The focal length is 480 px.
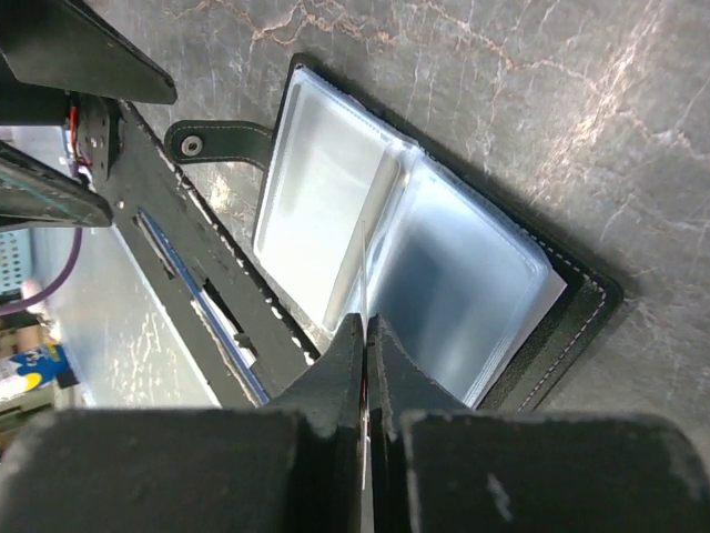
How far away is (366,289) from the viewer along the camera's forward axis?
0.191 m

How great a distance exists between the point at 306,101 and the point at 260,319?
0.134 m

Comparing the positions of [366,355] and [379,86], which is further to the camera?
[379,86]

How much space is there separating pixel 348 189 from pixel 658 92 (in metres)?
0.104

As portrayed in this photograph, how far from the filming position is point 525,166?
5.50 inches

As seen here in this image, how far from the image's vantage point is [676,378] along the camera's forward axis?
12.0 cm

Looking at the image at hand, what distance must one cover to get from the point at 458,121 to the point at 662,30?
0.060 metres

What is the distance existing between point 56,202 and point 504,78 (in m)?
0.161

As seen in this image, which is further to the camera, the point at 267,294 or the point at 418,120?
the point at 267,294

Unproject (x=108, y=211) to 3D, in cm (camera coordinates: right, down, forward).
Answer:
(-9.4, -2.1, 18.5)

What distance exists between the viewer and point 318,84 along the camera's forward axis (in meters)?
0.184

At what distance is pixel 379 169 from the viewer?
16.9cm

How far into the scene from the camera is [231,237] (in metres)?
0.286

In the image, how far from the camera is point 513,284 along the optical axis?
0.135 metres

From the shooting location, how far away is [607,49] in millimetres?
117

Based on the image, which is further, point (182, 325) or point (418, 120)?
point (182, 325)

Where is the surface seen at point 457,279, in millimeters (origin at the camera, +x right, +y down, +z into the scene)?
(33, 4, 151)

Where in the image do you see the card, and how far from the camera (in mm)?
(363, 267), 189 mm
